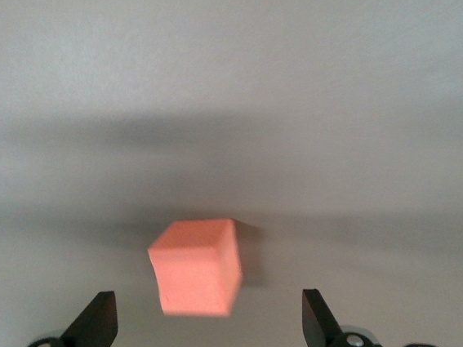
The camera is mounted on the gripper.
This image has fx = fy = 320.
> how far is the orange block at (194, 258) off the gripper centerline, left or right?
1.7 cm to the left to line up with the orange block at (194, 258).
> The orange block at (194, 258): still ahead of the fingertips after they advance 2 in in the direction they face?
Yes.
